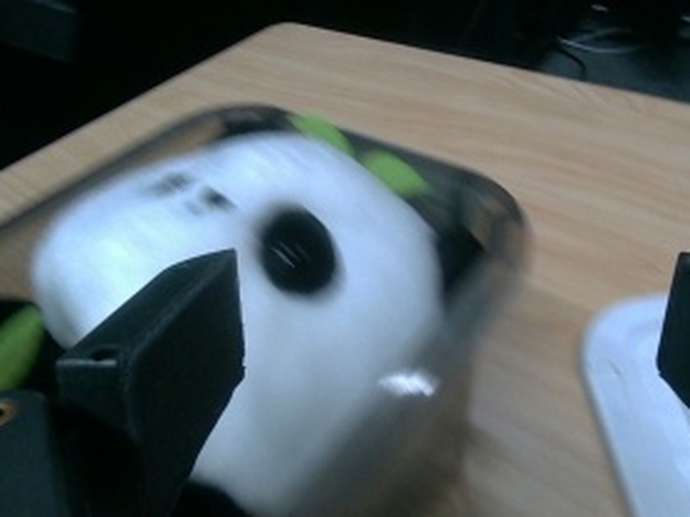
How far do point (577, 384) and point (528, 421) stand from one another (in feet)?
0.10

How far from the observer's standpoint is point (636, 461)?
0.21 m

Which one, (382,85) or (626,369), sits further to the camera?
(382,85)

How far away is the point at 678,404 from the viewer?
0.23 meters

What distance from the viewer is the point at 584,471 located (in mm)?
221

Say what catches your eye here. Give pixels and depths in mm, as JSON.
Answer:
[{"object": "white lid", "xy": [666, 456], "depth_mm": 210}]

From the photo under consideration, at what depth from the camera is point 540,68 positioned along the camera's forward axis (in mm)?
1758

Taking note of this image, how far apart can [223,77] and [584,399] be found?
482 mm

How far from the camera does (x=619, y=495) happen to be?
211 millimetres

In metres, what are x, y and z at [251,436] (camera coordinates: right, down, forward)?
(-0.024, 0.046, 0.142)

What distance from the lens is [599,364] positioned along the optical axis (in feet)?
0.80

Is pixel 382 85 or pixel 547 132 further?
pixel 382 85

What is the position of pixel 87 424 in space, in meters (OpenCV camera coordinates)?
(-0.029, 0.019, 0.065)

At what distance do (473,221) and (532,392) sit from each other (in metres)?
0.12

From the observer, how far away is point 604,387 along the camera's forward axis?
236 millimetres

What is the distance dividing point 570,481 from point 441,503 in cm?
5.6

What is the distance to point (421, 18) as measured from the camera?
1495 millimetres

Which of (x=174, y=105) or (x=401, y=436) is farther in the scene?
(x=174, y=105)
